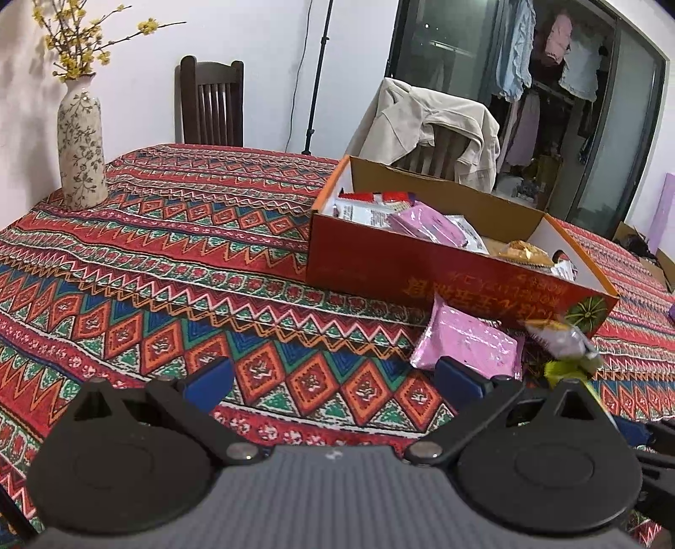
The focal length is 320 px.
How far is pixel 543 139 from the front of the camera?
2864 millimetres

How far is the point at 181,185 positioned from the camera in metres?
0.433

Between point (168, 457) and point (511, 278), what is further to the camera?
point (511, 278)

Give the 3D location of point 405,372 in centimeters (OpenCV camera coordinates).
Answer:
(5.1, 6.6, 21.7)

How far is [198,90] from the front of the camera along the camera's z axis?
0.677 meters

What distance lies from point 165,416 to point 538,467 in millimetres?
91

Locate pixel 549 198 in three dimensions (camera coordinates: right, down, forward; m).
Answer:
(2.698, -1.037, 3.208)

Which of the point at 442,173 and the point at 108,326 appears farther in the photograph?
the point at 442,173

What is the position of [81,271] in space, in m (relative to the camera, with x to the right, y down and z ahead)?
(-0.251, -0.010, 0.239)

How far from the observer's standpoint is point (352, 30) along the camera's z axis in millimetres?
1364

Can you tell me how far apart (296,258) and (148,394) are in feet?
0.798

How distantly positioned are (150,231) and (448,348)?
32.9cm

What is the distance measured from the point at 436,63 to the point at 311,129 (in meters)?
0.959

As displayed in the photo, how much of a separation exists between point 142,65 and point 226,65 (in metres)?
0.422

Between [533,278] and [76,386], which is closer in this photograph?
[76,386]

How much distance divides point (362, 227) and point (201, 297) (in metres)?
0.142

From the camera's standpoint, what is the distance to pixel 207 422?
0.069 metres

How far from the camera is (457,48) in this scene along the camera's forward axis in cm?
151.9

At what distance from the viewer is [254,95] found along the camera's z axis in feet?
3.751

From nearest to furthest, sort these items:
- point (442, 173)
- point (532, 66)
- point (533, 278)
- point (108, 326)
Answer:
point (108, 326) < point (533, 278) < point (442, 173) < point (532, 66)

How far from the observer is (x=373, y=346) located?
0.234 metres

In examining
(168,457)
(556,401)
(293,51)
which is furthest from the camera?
(293,51)

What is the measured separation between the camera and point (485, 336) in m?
0.228
